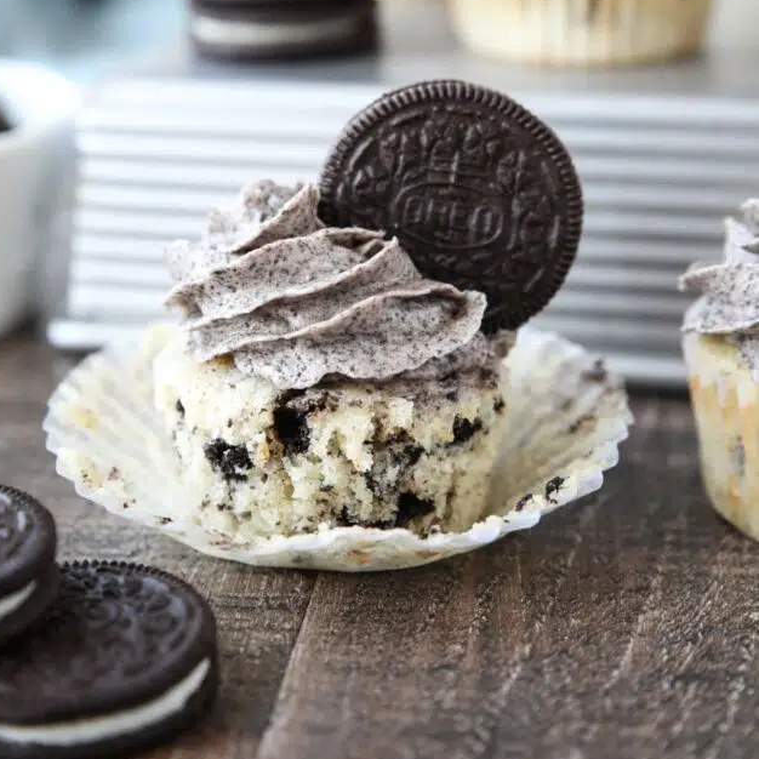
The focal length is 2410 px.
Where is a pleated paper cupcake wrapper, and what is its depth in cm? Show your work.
Location: (523, 477)
Endpoints: (60, 462), (614, 451)
Apparent size = √((614 − 60)² + (462 − 451)²) = 554 px
Physical size ≈ 10.3 cm
Distance = focal length × physical size / apparent size = 2410 × 10.3 / 554 = 44.8 cm
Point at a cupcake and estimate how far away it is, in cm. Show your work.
Location: (367, 323)
Endpoints: (211, 529), (524, 109)
Apparent size = √((524 − 211)² + (529 − 109)²) = 524 px
Physical size ≈ 9.2 cm
Distance = focal length × physical size / apparent size = 2410 × 9.2 / 524 = 42.3 cm
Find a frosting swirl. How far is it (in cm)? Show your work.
Location: (318, 298)
Endpoints: (167, 258), (506, 344)
Apparent size = √((506 − 167)² + (344 − 258)²) = 350 px
Physical size ≈ 6.1 cm
Distance = focal length × physical size / apparent size = 2410 × 6.1 / 350 = 42.0 cm
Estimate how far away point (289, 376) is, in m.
0.414
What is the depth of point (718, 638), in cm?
40.3
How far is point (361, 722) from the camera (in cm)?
38.0
